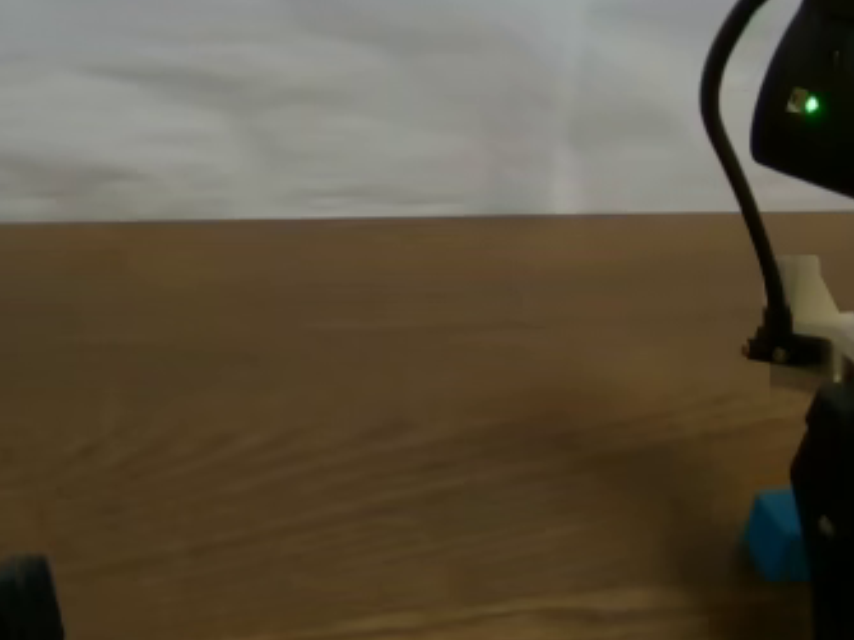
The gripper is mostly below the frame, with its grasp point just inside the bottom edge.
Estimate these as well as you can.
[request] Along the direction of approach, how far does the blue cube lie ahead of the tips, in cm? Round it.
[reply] 20 cm.
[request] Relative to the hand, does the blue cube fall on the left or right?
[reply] Right.
